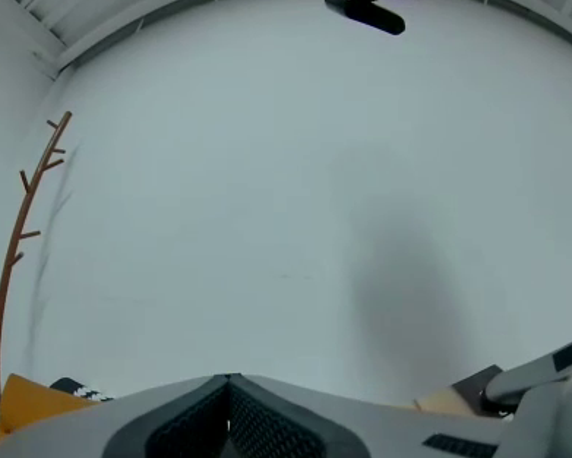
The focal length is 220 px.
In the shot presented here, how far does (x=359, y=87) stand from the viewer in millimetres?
688

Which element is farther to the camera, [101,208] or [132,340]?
[101,208]

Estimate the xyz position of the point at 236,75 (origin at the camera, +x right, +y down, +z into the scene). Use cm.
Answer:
(-15.7, -59.2, 76.5)

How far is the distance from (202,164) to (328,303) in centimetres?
51.7

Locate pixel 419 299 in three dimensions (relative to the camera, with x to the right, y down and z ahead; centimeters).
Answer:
(30.0, 14.2, 46.1)

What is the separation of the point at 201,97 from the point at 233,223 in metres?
0.547

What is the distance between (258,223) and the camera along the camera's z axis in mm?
545

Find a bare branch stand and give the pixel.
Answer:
(13,256)

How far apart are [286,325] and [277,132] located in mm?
524

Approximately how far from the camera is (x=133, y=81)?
872 mm

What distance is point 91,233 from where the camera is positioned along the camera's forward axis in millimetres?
585

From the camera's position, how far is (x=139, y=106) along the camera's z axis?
78.4cm

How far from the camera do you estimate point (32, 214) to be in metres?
0.664

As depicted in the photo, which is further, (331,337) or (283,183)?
(283,183)

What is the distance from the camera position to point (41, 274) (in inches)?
21.67

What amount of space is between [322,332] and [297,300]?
88mm

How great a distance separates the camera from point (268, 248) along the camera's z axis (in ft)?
1.711
